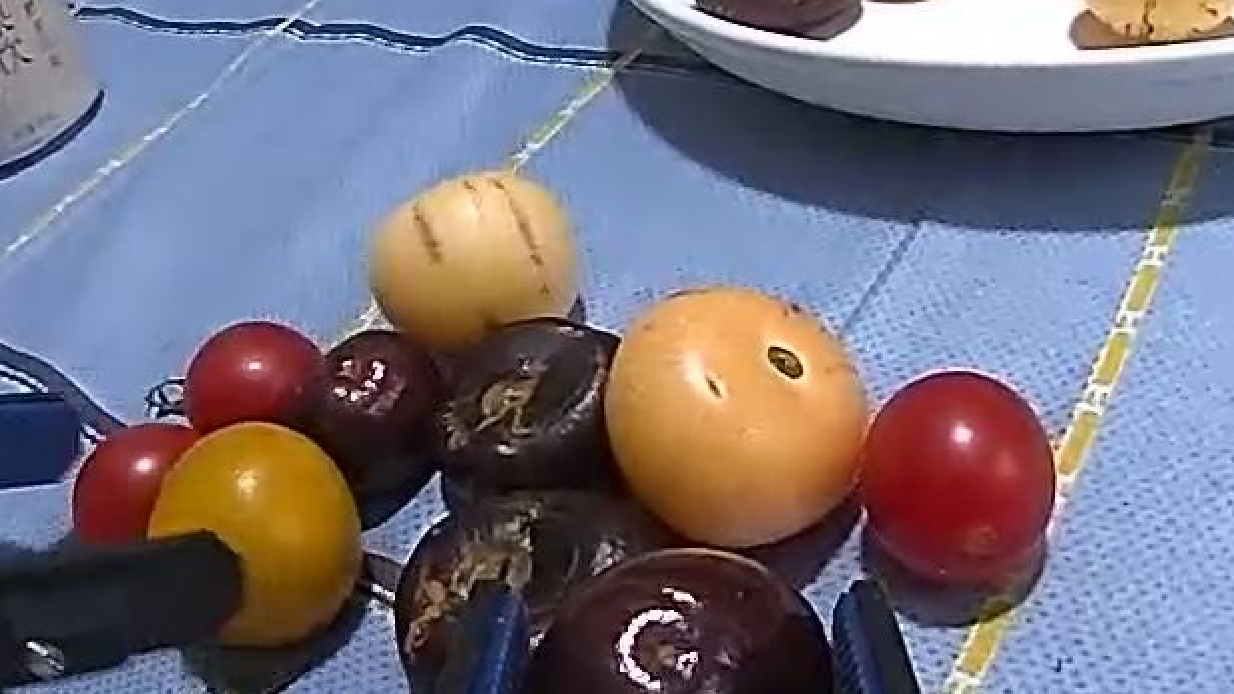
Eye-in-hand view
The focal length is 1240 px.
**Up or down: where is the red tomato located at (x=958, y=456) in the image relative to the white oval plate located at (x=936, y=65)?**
down

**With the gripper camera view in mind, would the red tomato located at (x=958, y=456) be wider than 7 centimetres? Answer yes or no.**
no

